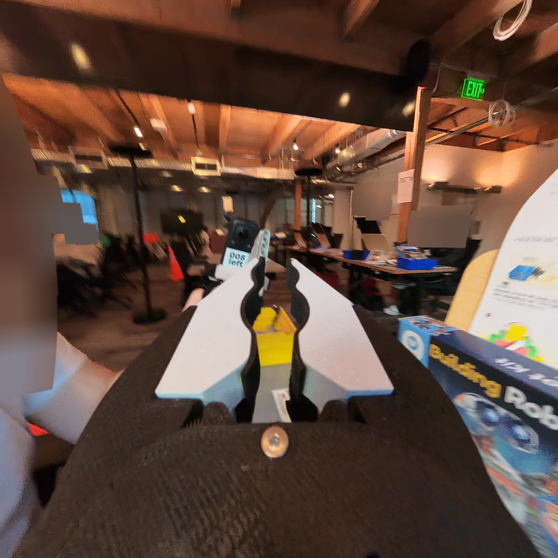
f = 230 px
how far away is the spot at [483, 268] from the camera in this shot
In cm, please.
40.0 cm

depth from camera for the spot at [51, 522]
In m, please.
0.043 m

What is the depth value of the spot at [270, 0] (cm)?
240.8 cm

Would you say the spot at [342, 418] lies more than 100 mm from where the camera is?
No

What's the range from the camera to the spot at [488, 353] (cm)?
28.2 cm

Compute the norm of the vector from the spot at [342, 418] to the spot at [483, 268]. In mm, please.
481 mm

